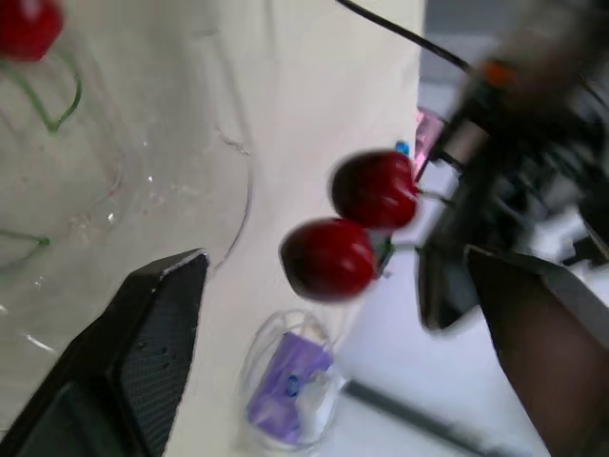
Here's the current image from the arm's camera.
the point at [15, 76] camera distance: 161 mm.
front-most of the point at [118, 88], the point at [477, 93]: The point at [477, 93].
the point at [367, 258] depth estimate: 98 mm.
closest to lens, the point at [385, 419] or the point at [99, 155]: The point at [99, 155].
